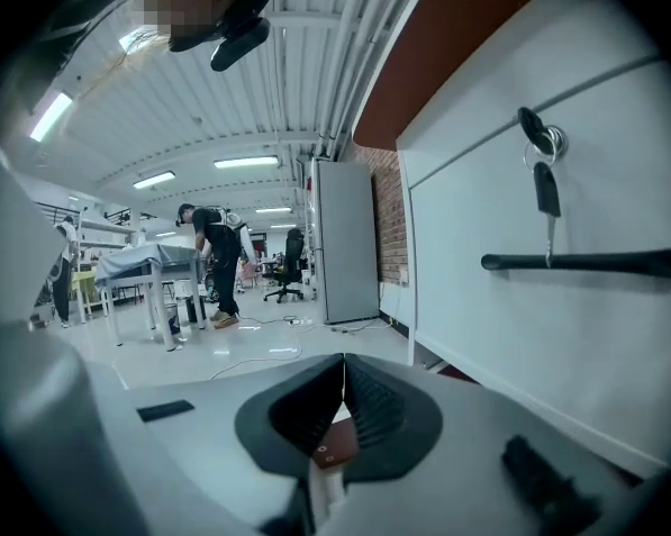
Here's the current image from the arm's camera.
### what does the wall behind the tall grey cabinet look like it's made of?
it looks like it's made of bricks.

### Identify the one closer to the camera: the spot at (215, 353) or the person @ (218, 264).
spot at (215, 353)

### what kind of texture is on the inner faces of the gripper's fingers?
a ridged, grooved texture

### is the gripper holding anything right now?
no, its jaws look empty, with nothing gripped between them.

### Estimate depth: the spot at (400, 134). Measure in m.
0.18

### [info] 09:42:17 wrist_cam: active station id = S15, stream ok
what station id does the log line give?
station id S15

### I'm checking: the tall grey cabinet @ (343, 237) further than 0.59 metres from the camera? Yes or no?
yes

